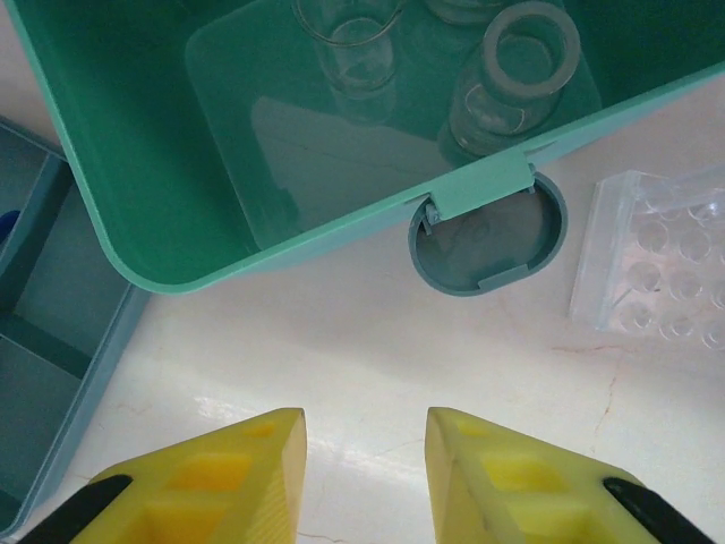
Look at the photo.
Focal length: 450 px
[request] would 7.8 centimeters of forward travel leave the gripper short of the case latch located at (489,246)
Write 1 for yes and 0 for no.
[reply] 0
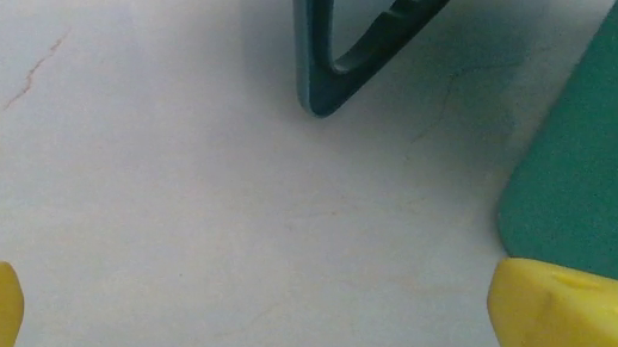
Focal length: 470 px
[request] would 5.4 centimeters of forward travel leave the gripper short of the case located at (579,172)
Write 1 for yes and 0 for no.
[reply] 0
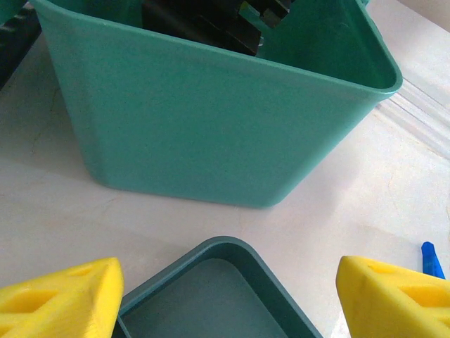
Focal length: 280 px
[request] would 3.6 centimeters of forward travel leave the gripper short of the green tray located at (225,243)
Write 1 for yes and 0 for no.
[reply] 1
